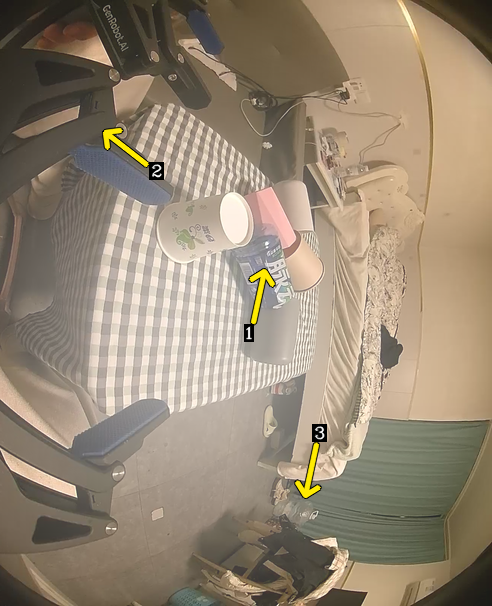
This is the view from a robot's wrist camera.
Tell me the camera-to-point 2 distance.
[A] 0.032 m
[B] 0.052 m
[B] 0.052 m
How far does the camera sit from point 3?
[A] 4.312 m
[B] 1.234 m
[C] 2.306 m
[C] 2.306 m
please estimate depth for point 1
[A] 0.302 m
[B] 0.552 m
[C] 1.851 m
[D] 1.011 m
[A] 0.302 m
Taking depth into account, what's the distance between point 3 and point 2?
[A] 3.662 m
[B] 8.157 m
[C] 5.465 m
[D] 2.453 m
[A] 3.662 m
